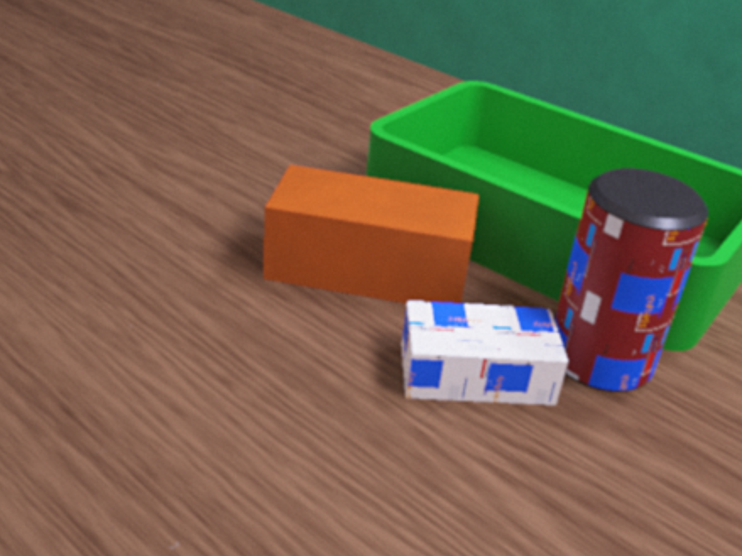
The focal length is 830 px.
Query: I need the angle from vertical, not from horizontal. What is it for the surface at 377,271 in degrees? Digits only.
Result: 0
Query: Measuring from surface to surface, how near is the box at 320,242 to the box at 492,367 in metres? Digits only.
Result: 0.036
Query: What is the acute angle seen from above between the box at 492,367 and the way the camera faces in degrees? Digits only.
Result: 86
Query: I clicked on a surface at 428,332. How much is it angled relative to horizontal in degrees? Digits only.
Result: 0
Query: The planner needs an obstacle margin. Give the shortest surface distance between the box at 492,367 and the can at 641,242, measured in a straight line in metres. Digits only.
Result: 0.004
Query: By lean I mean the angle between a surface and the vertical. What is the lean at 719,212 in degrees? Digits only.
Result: 0
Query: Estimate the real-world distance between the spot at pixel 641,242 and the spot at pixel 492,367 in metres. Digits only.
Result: 0.107
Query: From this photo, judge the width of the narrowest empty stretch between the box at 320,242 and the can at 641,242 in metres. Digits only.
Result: 0.062
